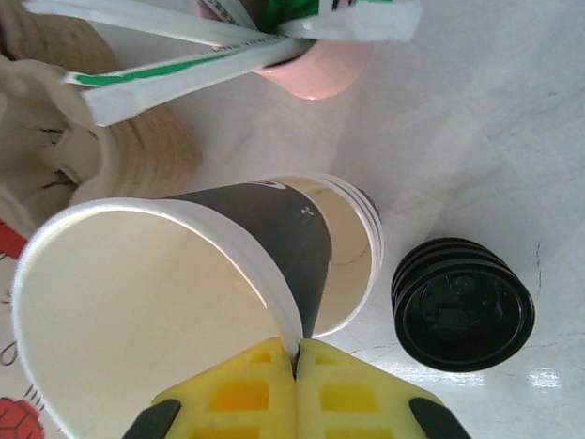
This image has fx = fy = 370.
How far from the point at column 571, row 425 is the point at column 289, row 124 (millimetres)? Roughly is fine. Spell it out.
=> three hundred thirty-nine millimetres
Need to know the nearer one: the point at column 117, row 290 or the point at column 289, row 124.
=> the point at column 117, row 290
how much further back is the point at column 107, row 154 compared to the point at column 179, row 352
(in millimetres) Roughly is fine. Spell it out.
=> seventy-seven millimetres
